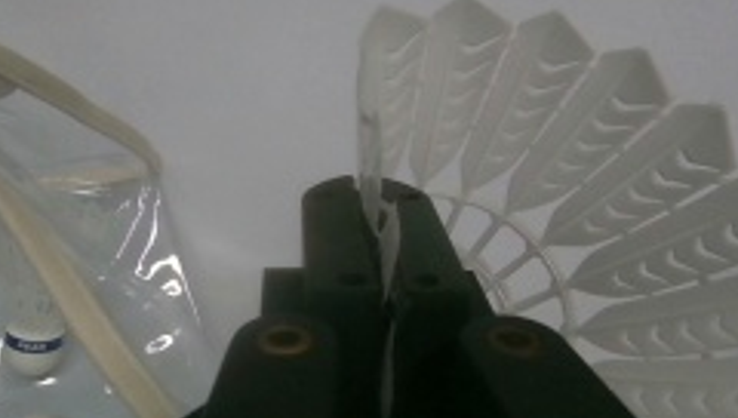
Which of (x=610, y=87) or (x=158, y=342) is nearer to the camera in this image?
(x=610, y=87)

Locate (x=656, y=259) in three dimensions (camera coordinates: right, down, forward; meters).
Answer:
(0.068, 0.012, 0.167)

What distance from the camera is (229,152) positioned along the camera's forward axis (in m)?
0.379

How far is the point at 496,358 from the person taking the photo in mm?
70

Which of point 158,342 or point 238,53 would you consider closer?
point 158,342

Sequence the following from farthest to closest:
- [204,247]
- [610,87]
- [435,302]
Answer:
[204,247], [610,87], [435,302]

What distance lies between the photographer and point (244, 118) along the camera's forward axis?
15.30 inches

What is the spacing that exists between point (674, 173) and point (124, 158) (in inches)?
10.85

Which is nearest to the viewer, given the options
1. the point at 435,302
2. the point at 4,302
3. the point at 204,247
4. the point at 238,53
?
the point at 435,302

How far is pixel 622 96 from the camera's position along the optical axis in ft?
0.498

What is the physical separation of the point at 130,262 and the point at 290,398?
0.973 feet

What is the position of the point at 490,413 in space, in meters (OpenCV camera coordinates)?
(0.011, 0.019, 0.065)

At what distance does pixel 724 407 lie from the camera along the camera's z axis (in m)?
0.152

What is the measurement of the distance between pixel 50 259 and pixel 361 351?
94 millimetres

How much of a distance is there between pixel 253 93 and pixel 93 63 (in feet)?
0.306

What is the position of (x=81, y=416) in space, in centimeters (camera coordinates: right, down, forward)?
(-13.7, 9.9, 30.5)

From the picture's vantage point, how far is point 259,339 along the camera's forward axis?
72mm

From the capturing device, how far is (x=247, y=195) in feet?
1.235

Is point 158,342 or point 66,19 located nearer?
point 158,342

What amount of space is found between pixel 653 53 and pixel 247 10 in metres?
0.335

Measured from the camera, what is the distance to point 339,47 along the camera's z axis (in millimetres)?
431

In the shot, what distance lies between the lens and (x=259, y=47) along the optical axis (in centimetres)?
40.6

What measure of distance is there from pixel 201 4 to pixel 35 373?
0.233 m
